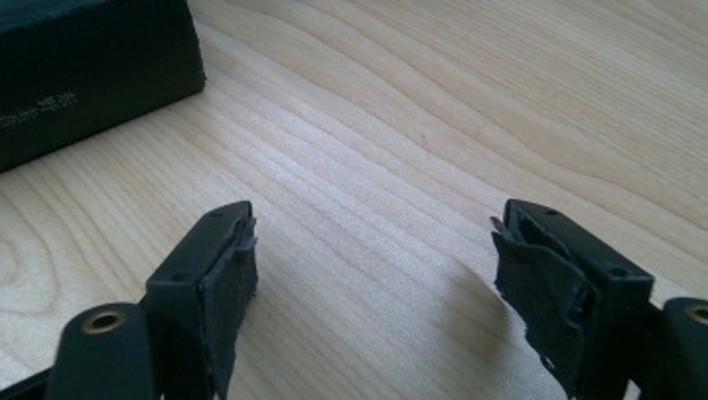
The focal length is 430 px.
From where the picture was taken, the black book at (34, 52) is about 100 mm away.
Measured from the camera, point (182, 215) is 114 mm away.
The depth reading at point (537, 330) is 78 mm.
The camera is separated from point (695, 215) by 127 mm.
